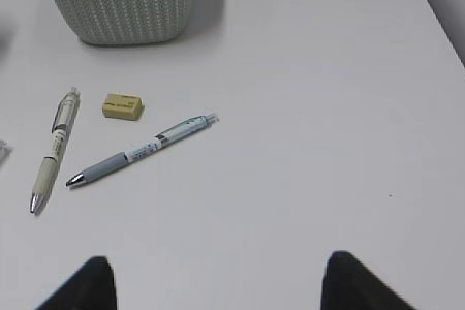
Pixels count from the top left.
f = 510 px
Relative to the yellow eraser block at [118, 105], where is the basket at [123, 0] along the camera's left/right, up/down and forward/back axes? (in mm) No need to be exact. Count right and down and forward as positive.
2, -101, 16

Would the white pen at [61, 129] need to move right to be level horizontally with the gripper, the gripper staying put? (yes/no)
Yes

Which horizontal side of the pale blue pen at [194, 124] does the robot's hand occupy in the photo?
right

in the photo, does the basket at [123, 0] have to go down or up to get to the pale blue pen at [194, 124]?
down

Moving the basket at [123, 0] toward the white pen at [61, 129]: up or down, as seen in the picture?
down

